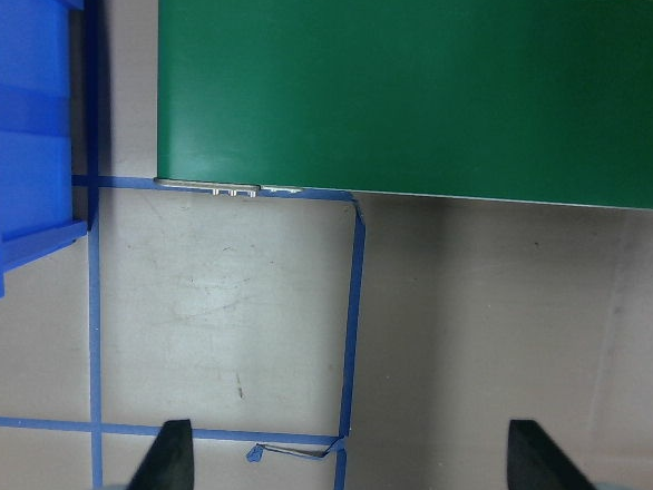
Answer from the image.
* **side shift to align with the blue bin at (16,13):** left by 217 millimetres
* **Hand cam up/down from the gripper axis for the blue bin:** up
